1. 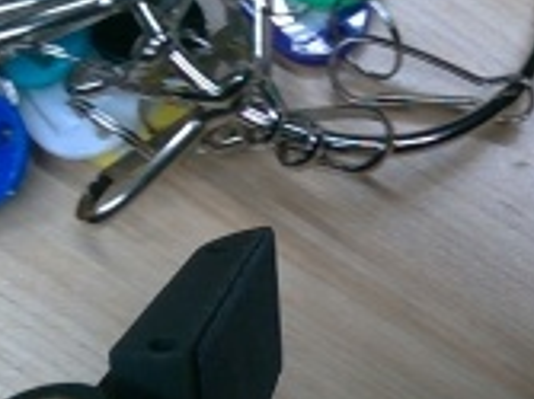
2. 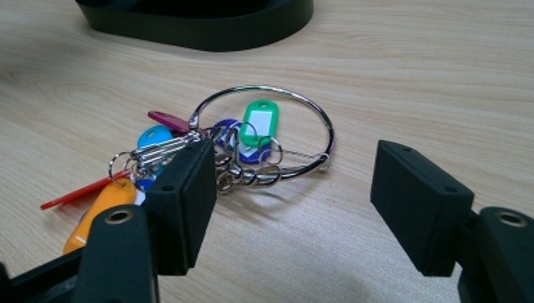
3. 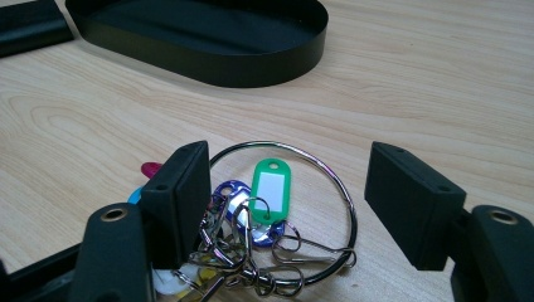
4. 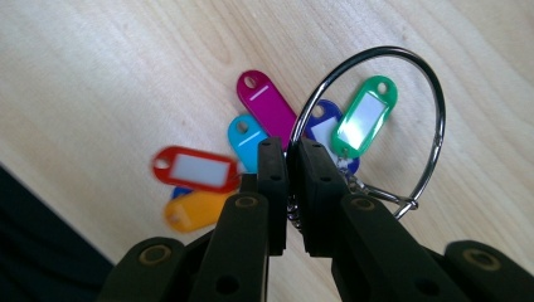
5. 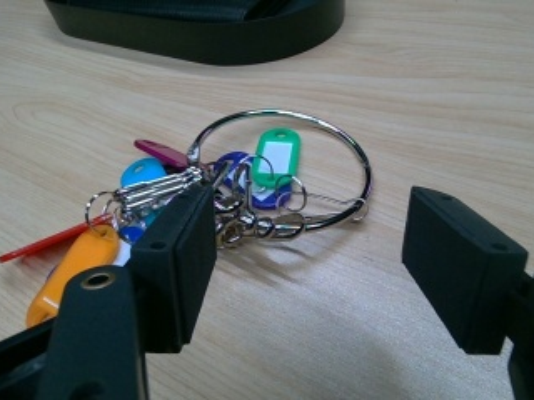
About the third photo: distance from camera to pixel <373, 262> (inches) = 5.2
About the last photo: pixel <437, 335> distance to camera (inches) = 4.7
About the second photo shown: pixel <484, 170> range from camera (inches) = 5.8
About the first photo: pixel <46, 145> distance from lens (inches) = 5.3
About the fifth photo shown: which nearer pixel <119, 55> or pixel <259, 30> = pixel <259, 30>
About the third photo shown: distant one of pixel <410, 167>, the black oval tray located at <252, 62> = black oval tray located at <252, 62>
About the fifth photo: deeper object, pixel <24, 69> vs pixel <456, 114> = pixel <24, 69>
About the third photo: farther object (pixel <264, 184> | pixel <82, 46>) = pixel <82, 46>
